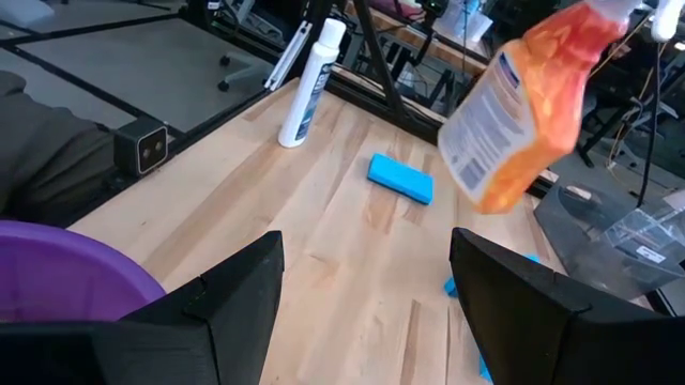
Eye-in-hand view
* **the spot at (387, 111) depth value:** 72cm
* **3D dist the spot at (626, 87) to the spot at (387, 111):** 428cm
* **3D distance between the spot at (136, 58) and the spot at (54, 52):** 41cm
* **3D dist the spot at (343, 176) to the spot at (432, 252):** 16cm
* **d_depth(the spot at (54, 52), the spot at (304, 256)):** 153cm
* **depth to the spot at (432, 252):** 46cm
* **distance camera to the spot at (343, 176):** 51cm
